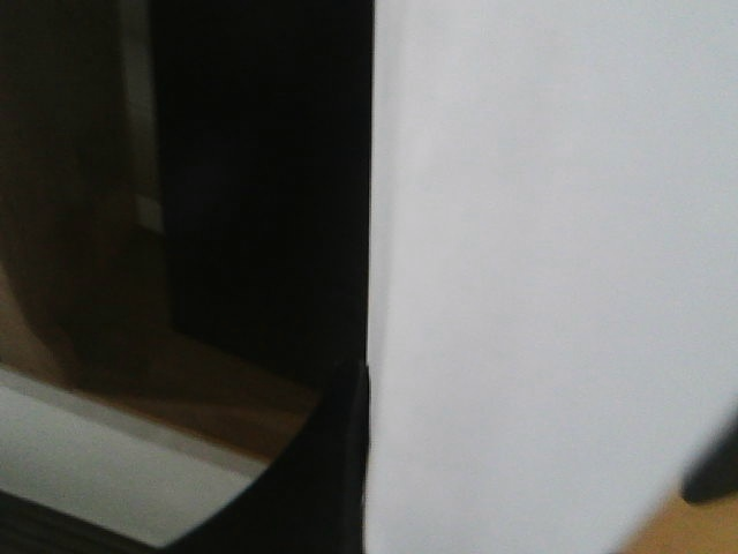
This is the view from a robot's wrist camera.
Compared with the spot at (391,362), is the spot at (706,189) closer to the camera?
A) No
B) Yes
B
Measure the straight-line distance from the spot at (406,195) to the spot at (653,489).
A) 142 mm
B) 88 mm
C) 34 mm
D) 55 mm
B
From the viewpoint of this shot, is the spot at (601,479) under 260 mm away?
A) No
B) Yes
B
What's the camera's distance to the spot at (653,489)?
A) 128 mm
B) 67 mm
A
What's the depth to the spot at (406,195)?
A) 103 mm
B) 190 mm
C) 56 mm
A
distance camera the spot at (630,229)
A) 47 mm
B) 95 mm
B
